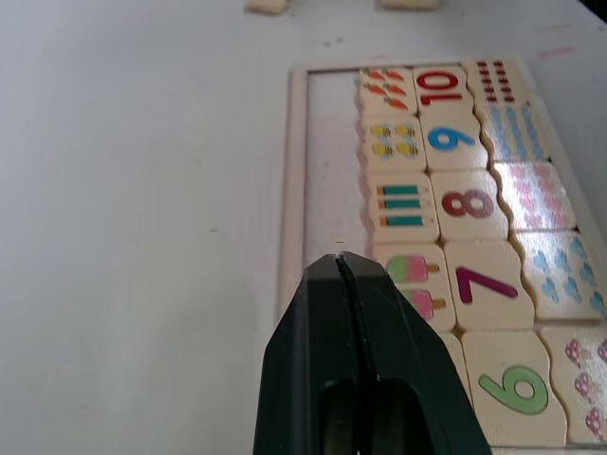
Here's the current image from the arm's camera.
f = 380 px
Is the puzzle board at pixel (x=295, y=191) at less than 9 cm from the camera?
nope

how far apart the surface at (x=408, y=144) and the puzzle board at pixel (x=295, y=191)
58 mm

